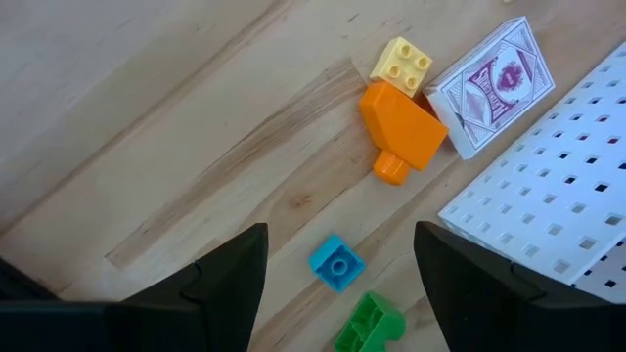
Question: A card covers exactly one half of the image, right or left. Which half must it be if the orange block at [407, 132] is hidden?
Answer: Right.

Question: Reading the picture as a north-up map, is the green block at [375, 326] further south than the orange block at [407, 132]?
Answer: Yes.

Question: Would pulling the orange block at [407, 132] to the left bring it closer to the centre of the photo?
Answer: Yes.

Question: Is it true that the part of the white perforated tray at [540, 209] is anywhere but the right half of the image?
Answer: No.

